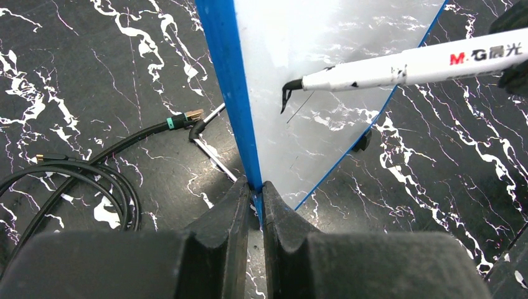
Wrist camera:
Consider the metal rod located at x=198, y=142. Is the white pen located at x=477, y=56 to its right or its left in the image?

right

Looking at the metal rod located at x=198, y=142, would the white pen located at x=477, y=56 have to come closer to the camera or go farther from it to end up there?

farther

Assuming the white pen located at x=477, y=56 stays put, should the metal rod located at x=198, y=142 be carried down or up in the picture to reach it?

up

